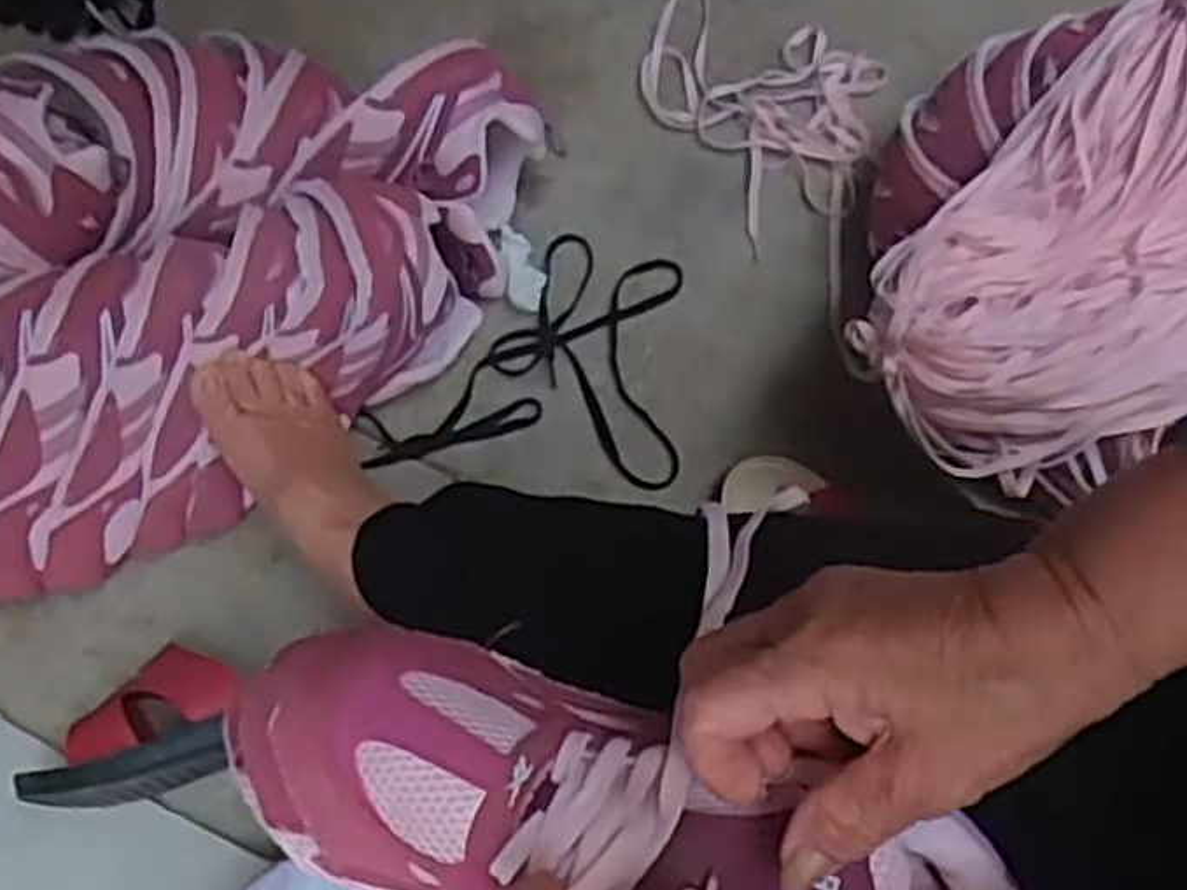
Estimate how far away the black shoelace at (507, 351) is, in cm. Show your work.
Edges: (366, 461), (681, 459)
Actual span ≈ 23.9 cm
Apparent span = sqrt((681 - 366)^2 + (461 - 459)^2) = 315 px
Focal length ≈ 1170 px
Distance = focal length * actual span / apparent span = 1170 * 23.9 / 315 = 88.8 cm
